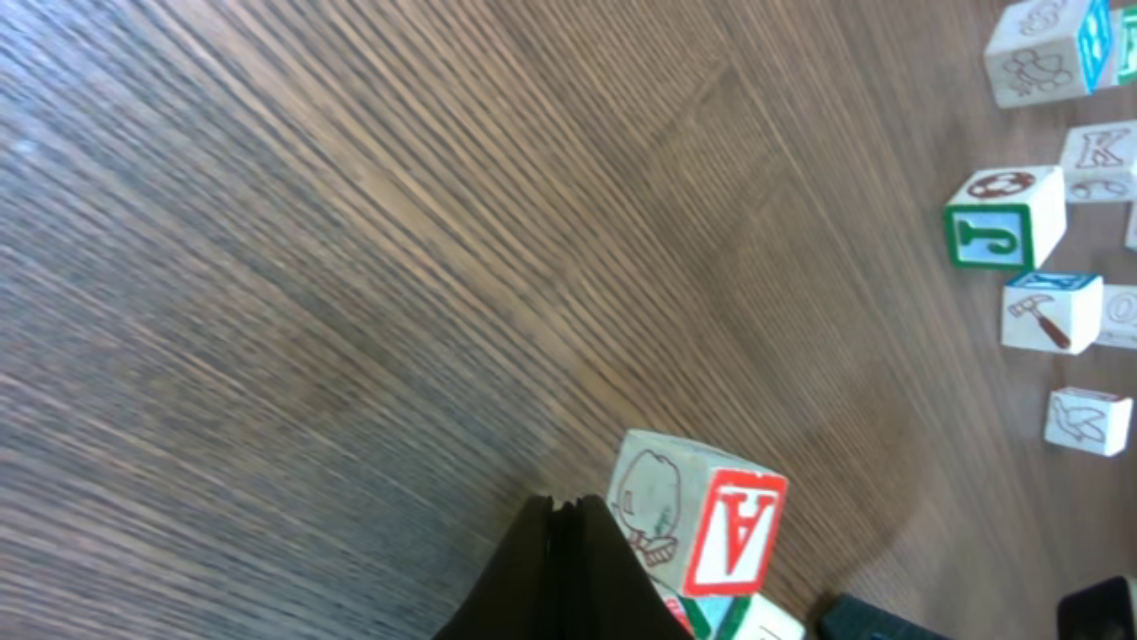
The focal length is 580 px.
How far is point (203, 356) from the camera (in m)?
0.094
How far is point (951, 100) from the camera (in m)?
0.223
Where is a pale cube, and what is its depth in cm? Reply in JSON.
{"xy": [1088, 415], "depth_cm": 31.7}
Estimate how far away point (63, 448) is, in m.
0.085
